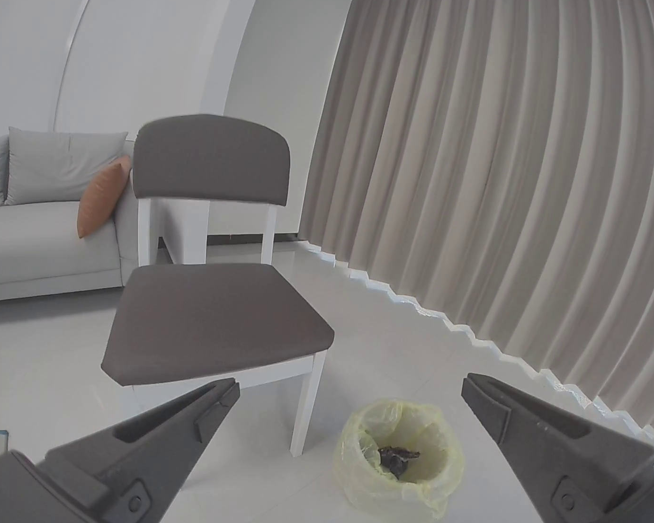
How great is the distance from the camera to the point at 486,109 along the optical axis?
1140 millimetres

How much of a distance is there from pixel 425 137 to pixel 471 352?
4.655 feet

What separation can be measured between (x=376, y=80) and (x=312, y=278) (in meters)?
1.682

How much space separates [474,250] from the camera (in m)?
1.328

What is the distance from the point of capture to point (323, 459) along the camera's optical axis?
1.902 feet

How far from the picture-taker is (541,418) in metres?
0.041

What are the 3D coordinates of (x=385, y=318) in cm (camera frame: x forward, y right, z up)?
(141.5, 34.9, -34.4)

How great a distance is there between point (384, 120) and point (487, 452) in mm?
2078

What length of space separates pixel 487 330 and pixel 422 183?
103.5 centimetres

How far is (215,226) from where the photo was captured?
1925 mm

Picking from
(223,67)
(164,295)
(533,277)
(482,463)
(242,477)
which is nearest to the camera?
(164,295)

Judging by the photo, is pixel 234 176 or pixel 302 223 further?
pixel 302 223

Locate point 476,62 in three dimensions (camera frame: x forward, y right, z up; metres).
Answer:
(1.140, 0.948, 1.306)

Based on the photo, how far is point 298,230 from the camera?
2.515 metres

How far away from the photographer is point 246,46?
147.4cm

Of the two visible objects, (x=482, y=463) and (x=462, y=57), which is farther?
(x=462, y=57)

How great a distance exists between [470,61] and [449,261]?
1.360 m

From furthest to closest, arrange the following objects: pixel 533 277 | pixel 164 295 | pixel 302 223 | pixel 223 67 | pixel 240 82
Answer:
1. pixel 302 223
2. pixel 240 82
3. pixel 533 277
4. pixel 223 67
5. pixel 164 295

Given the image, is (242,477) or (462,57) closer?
(242,477)

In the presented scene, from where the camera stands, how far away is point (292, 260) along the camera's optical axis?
2046mm

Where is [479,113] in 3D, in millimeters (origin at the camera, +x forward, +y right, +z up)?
(1154, 898, 890)

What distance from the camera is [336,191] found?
2095 mm

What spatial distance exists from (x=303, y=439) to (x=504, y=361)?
4.054 ft
